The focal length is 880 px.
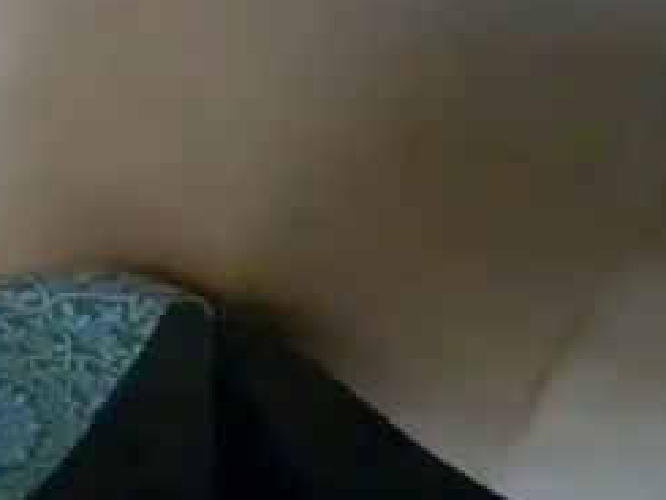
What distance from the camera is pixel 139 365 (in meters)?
0.087

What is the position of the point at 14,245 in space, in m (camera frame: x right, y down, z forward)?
(-0.053, -0.001, 0.140)

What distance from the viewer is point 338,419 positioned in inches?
3.13

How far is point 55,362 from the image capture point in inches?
4.17

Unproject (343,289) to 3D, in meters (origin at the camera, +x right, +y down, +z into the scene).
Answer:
(0.001, 0.005, 0.123)

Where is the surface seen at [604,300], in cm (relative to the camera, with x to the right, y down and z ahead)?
(3.1, 0.6, 11.2)

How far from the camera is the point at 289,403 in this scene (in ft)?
0.270

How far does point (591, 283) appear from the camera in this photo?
0.368ft

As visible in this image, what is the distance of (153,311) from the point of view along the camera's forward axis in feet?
0.369

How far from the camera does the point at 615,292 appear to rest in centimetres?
11.1

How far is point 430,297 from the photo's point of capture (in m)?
0.120

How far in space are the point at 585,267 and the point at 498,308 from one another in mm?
11

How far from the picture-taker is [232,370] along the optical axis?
3.52 inches

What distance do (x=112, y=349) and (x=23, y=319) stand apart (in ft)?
0.041
